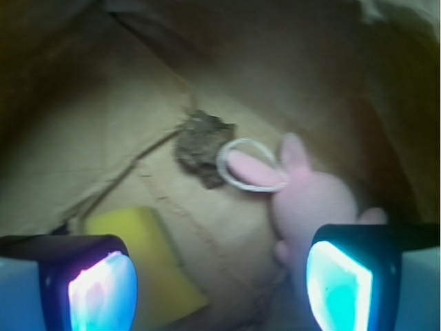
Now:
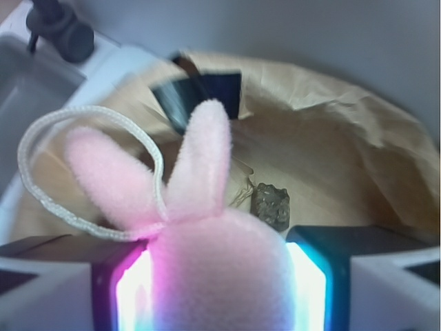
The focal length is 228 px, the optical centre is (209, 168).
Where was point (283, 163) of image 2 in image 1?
[245, 91]
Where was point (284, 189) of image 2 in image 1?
[233, 124]
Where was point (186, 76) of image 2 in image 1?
out of view
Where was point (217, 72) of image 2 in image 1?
out of view
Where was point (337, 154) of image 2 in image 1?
[321, 75]
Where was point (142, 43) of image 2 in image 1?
out of view
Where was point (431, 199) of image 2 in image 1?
out of view
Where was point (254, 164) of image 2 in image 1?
[202, 88]
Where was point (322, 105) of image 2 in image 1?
out of view
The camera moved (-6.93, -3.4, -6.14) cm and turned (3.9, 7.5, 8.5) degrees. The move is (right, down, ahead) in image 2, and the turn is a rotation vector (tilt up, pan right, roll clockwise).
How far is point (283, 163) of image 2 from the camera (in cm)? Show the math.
Match in image 1: (245, 91)
Lens distortion: small
Without the rotation = (245, 91) rotated by (-3.9, -7.5, -8.5) degrees = (204, 106)
Disparity in x = 204 - 283 = -79 px
Pixels from centre = 204 - 209 = -5 px
Depth = (focal length × move right - pixels from centre × move ahead) / disparity = (228 × (-6.93) - (-5) × (-6.14)) / (-79) = (-1580.04 - 30.7) / (-79) = -1610.74 / (-79) = 20.4 cm
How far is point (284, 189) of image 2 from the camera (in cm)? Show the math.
Match in image 1: (233, 124)
Lens distortion: small
Without the rotation = (233, 124) rotated by (-3.9, -7.5, -8.5) degrees = (198, 139)
Disparity in x = 198 - 284 = -86 px
Pixels from centre = 198 - 209 = -11 px
Depth = (focal length × move right - pixels from centre × move ahead) / disparity = (228 × (-6.93) - (-11) × (-6.14)) / (-86) = (-1580.04 - 67.54) / (-86) = -1647.58 / (-86) = 19.2 cm
